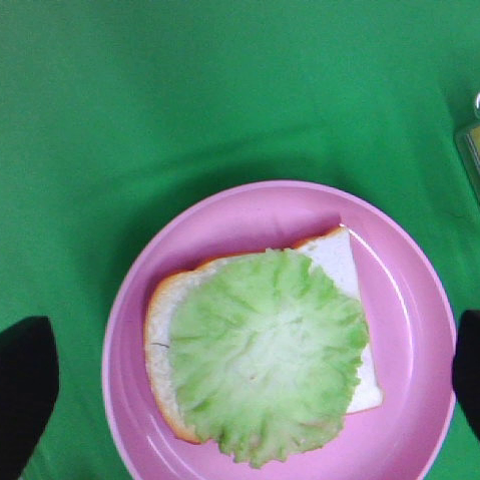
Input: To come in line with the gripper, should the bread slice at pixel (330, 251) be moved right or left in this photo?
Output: Left
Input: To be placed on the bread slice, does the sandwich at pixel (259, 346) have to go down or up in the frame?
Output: Up
